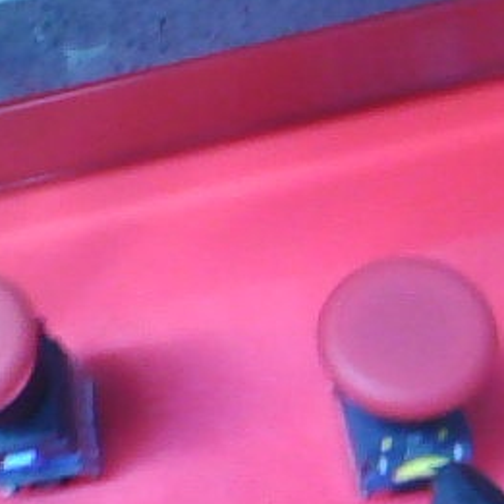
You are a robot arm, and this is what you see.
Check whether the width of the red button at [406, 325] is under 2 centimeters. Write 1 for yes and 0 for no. 0
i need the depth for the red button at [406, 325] 8.1 inches.
